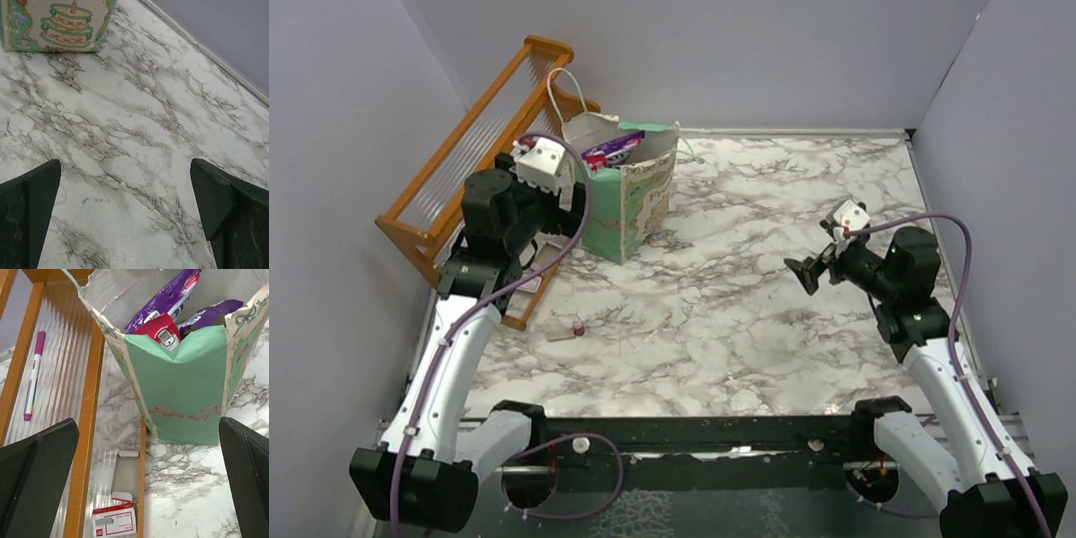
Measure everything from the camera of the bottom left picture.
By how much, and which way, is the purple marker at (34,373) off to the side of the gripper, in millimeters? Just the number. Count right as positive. -169
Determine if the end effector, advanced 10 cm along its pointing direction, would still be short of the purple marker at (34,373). Yep
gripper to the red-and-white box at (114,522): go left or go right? left
